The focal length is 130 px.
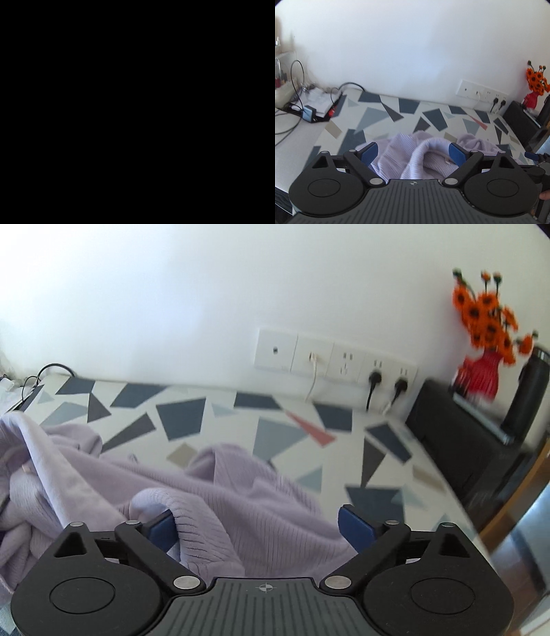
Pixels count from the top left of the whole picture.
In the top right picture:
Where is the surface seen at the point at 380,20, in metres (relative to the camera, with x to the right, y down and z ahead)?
(-0.131, -0.367, 0.399)

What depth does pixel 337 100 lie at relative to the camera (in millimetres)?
512

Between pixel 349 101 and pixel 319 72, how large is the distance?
22.2cm

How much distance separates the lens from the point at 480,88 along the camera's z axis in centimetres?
65.9

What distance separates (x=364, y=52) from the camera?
47.1 centimetres

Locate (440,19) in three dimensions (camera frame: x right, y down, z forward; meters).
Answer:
(0.114, -0.394, 0.424)

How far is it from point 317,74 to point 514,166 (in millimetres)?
705

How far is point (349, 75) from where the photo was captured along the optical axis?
51.8 cm

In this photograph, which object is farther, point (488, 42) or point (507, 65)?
point (507, 65)

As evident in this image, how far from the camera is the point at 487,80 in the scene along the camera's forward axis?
63.0cm

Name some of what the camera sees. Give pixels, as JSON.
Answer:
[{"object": "lilac knitted sweater", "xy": [395, 151]}, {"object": "small label", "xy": [447, 161]}]

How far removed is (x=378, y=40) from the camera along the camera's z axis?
45.1cm

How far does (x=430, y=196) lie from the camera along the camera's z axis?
0.166 feet

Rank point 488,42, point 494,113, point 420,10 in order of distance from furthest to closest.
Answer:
point 494,113 → point 488,42 → point 420,10

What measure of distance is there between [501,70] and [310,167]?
33.40 inches

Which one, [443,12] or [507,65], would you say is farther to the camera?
[507,65]

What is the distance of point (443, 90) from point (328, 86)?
582mm

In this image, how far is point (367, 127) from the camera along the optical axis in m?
0.435
